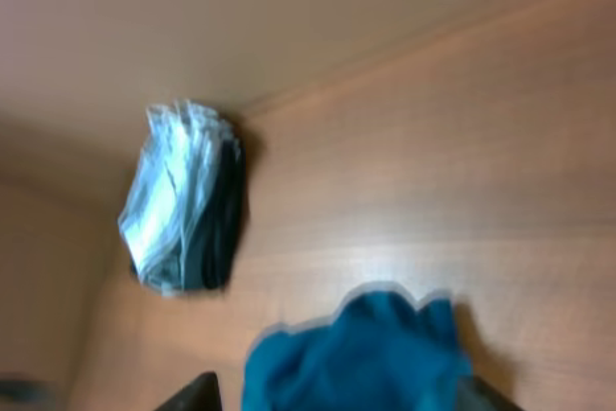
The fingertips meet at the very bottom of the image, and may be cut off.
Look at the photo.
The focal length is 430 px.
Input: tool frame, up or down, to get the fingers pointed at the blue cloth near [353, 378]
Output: down
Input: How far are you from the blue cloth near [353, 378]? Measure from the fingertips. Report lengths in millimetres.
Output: 246 millimetres
